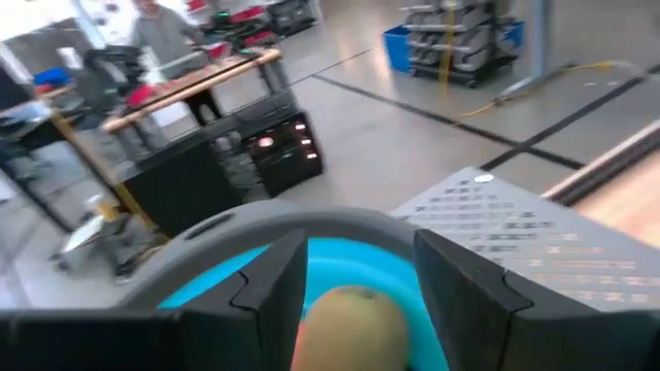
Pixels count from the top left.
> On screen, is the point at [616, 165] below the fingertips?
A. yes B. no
B.
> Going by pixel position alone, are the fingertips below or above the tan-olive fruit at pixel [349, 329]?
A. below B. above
B.
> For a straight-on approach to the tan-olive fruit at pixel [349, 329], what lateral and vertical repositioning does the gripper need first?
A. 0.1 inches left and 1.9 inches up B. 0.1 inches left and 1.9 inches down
B.
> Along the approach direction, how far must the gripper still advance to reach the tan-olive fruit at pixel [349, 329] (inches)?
0.6 inches
